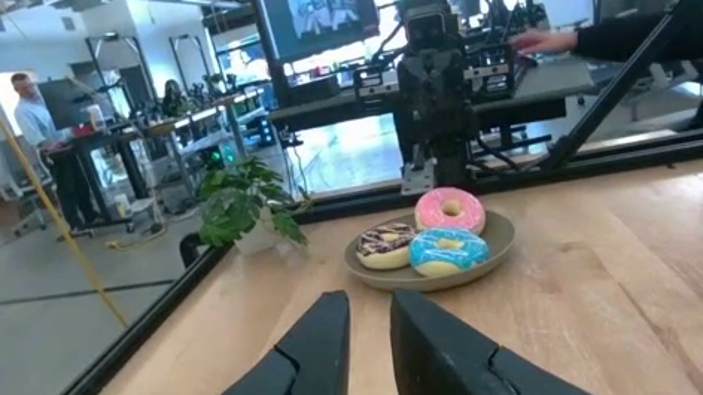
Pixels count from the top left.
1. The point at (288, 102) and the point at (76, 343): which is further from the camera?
point at (76, 343)
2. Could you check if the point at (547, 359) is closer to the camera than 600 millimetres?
yes
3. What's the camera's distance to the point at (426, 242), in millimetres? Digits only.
524
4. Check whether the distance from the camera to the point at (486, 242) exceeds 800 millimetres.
no
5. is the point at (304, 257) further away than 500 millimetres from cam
yes
